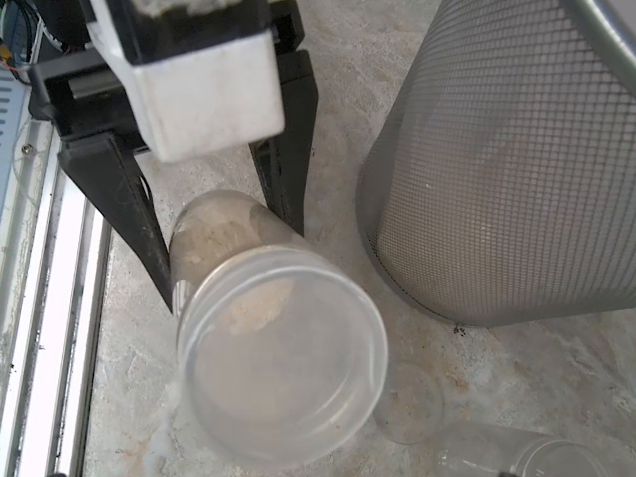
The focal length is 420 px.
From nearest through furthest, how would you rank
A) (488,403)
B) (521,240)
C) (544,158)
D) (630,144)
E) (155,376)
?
1. (630,144)
2. (544,158)
3. (521,240)
4. (155,376)
5. (488,403)

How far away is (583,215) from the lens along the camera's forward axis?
0.20 metres

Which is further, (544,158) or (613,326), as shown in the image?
(613,326)

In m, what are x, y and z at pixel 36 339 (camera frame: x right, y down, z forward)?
(-0.241, 0.081, 0.334)

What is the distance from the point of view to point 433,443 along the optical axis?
0.38 m

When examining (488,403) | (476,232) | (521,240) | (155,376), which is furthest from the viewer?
(488,403)

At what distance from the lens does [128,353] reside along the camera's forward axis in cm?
34.7

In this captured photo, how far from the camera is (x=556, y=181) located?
19.3 cm

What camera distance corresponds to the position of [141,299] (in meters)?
0.36

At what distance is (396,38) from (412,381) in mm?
356

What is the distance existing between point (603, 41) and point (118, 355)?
362mm

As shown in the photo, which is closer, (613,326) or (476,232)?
(476,232)

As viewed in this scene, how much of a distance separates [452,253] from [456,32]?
5.29 inches

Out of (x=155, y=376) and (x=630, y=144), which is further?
(x=155, y=376)

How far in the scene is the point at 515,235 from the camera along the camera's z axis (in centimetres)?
24.0

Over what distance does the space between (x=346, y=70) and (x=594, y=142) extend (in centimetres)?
34.9

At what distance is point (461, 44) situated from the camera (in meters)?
0.21

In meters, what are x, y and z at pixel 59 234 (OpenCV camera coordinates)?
(-0.236, -0.003, 0.361)

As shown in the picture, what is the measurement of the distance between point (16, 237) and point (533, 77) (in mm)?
398

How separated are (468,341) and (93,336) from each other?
341 millimetres

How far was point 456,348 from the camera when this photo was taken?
1.333ft

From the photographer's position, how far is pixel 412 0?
20.82 inches

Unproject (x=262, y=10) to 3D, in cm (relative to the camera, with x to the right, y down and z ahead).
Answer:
(-1.2, -4.2, 8.5)
